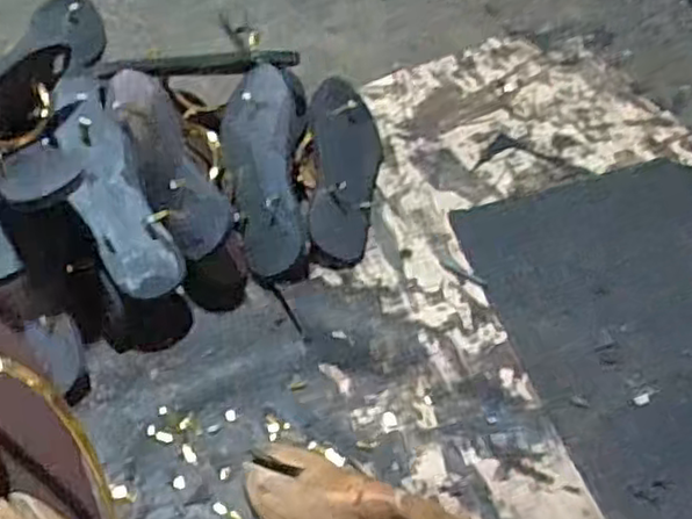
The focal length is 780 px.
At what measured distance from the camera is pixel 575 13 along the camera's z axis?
1122 mm

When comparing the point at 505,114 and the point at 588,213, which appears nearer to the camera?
the point at 588,213

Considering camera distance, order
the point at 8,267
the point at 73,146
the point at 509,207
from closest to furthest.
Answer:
the point at 8,267 → the point at 73,146 → the point at 509,207

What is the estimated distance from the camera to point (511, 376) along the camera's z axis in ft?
2.52

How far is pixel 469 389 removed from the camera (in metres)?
0.76

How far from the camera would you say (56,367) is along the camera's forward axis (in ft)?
2.42

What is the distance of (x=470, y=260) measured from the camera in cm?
85.2

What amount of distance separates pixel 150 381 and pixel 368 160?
359mm

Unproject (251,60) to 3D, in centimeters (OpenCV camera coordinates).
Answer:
(-10.9, -22.8, 88.7)

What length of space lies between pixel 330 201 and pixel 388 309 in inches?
5.58

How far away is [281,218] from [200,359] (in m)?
0.17

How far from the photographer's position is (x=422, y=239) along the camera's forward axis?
34.28 inches

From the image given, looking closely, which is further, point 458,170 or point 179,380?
point 458,170

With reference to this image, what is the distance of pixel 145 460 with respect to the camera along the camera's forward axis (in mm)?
707

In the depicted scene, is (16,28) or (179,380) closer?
(179,380)

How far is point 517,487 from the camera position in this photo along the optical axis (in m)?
0.71

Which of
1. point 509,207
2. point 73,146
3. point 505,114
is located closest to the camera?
point 73,146

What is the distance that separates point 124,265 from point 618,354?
488 millimetres

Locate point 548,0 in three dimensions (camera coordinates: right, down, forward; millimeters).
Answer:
(292, -375, 1144)

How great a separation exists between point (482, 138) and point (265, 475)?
48.6 cm

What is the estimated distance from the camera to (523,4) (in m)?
1.13

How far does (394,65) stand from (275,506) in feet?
2.00

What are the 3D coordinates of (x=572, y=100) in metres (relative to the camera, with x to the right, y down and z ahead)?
(0.286, -0.201, 1.003)
